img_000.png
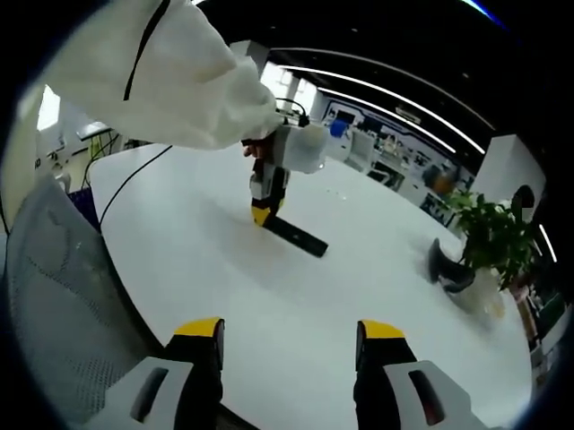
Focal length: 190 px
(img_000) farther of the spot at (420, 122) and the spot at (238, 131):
The spot at (420, 122).
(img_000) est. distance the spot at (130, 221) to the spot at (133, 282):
13.8 centimeters.
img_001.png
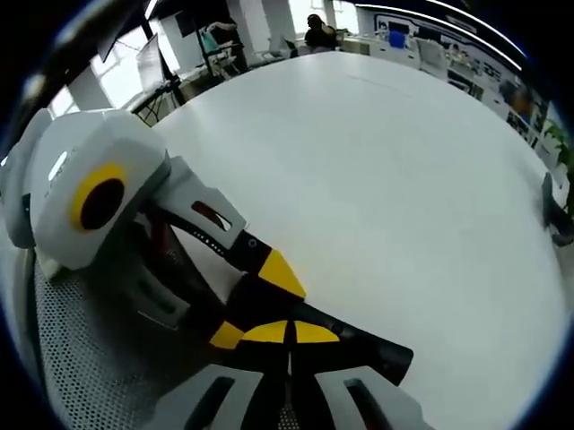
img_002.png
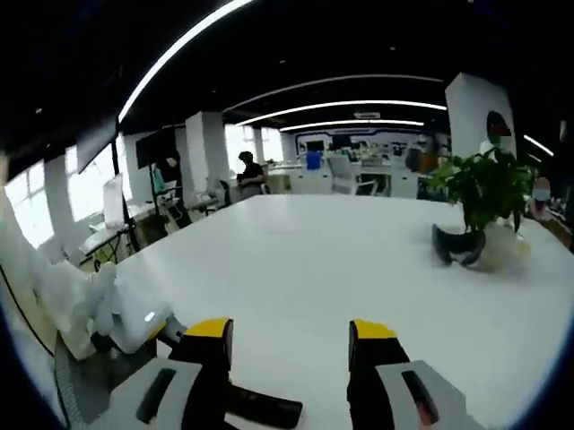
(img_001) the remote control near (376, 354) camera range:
9.3 centimeters.
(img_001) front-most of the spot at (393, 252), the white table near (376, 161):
The spot at (393, 252).
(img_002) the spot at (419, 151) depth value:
229.8 centimeters.
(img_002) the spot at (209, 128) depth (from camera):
315.8 centimeters.
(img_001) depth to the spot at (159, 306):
8.7 centimeters.
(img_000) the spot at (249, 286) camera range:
24.7 centimeters.
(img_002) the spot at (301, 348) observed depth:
24.3 centimeters.
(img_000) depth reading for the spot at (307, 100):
443.5 centimeters.
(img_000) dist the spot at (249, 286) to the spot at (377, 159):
258.6 centimeters.
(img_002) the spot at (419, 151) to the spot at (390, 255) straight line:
294.4 centimeters.
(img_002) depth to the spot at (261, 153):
502.3 centimeters.
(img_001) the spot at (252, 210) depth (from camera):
19.7 centimeters.
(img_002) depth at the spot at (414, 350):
19.2 centimeters.
